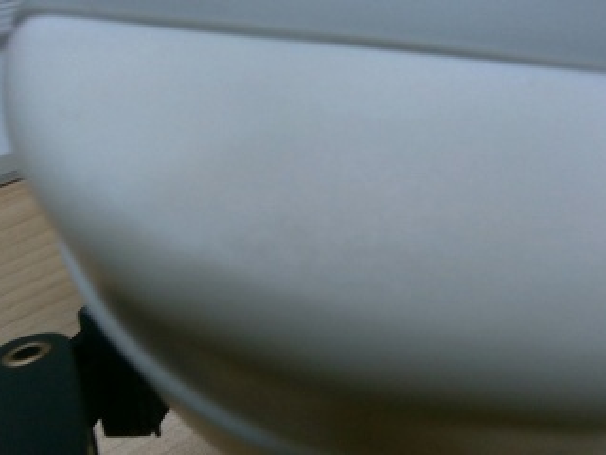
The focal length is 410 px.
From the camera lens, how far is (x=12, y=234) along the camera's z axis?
0.166 m

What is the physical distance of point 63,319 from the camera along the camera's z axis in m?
0.140

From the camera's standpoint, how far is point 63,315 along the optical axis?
14.2cm

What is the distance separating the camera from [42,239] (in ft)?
0.540

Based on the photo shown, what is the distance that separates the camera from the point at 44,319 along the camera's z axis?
0.145 m

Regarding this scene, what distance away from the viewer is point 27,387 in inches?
2.34

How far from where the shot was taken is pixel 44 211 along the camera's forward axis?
0.559ft
